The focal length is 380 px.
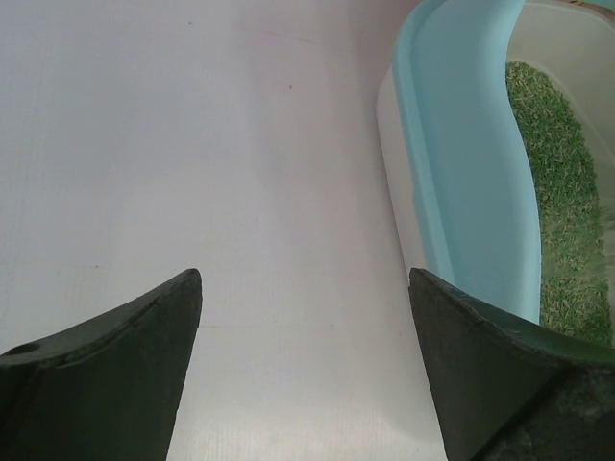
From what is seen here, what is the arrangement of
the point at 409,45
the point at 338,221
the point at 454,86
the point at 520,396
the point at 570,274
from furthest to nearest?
the point at 570,274
the point at 338,221
the point at 409,45
the point at 454,86
the point at 520,396

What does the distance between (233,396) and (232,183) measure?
186 mm

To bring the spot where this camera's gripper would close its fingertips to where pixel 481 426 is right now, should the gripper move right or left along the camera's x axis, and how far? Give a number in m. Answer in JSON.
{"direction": "right", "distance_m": 0.043}

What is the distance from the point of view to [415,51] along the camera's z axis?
0.31 metres

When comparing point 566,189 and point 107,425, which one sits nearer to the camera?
point 107,425

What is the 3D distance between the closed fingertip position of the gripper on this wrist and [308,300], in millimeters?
206

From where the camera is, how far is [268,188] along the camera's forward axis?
1.155ft

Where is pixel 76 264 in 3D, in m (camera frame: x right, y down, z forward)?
(-0.186, 0.027, 0.295)

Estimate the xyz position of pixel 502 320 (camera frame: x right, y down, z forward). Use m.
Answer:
(0.047, 0.022, 0.092)

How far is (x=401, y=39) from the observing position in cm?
31.5

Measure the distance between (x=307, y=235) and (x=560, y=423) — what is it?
300 millimetres

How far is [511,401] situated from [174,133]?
32.8cm

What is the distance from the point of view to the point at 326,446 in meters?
0.34

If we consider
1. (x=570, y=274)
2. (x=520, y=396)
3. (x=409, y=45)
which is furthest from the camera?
(x=570, y=274)

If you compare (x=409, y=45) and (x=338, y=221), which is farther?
(x=338, y=221)

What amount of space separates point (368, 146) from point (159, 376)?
1.085ft

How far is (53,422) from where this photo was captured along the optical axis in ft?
0.21

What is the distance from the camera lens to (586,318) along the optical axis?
0.44 meters

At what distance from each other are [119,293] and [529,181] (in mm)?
316

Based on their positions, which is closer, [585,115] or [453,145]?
[453,145]

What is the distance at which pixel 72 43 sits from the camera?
12.46 inches

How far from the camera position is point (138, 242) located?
1.022 ft

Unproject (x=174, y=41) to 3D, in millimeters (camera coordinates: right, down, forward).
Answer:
(-126, -176, 344)

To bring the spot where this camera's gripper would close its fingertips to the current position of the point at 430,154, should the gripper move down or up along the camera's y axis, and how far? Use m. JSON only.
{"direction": "up", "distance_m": 0.081}

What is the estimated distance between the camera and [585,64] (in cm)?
44.1

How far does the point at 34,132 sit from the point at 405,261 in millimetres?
344

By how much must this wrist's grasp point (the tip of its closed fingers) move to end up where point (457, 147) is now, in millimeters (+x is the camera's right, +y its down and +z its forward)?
(111, -81, 127)
